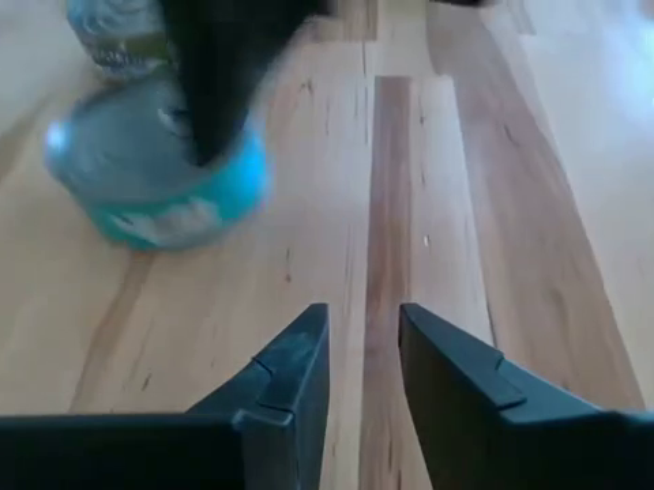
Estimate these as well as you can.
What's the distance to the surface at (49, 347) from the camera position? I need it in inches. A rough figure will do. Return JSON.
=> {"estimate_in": 6}
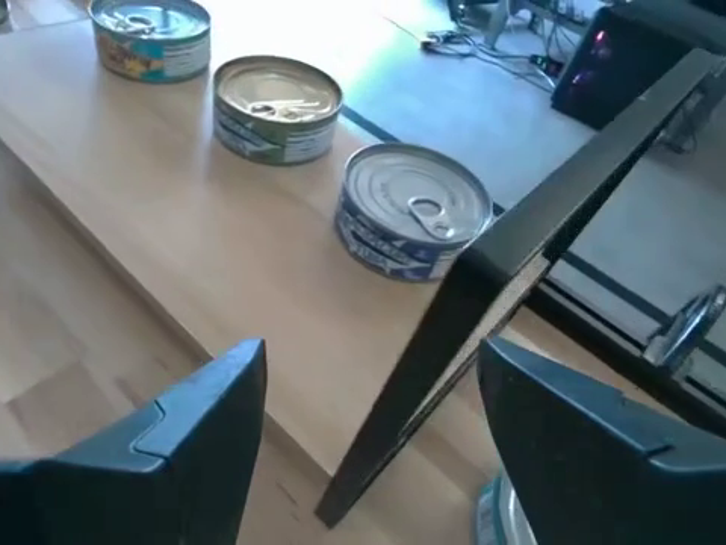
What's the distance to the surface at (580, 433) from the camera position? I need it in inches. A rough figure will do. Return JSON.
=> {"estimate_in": 3}
